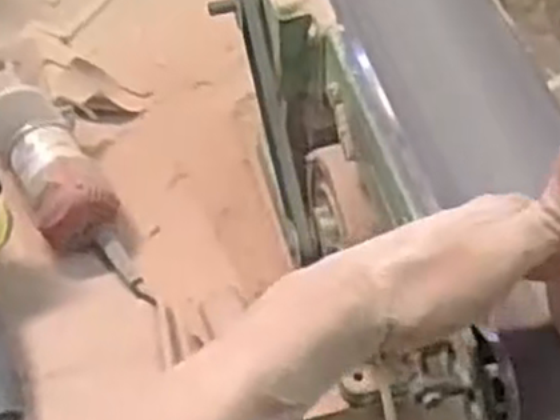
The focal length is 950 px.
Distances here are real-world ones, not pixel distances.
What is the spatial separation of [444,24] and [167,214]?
35.5cm

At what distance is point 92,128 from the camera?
0.952m

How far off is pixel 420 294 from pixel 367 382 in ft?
1.264

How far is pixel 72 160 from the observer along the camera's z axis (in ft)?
2.862

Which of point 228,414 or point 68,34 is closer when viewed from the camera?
point 228,414

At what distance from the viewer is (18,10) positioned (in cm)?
110.4

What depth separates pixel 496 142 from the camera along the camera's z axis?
0.587 meters

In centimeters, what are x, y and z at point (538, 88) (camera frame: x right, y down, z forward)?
(16.2, -7.6, 60.9)

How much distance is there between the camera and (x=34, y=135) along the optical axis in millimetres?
888

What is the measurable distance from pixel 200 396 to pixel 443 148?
10.75 inches

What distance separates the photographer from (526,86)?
2.015 feet

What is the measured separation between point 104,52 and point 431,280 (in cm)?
73.1

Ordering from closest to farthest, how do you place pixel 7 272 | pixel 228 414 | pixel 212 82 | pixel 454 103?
pixel 228 414, pixel 454 103, pixel 7 272, pixel 212 82

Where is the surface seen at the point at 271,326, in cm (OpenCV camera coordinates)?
(-0.4, 4.8, 39.6)

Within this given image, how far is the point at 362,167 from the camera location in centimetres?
66.2

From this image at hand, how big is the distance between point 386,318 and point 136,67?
0.690 m

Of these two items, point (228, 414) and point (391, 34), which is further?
point (391, 34)

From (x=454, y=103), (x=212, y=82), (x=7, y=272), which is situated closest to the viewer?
(x=454, y=103)

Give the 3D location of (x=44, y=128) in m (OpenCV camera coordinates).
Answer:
(-0.224, -0.077, 0.901)

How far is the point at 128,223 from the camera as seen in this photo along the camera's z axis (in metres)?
0.890

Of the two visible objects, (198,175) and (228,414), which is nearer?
(228,414)

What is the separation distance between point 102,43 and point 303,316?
73.6 centimetres

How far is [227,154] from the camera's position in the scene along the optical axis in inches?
37.59
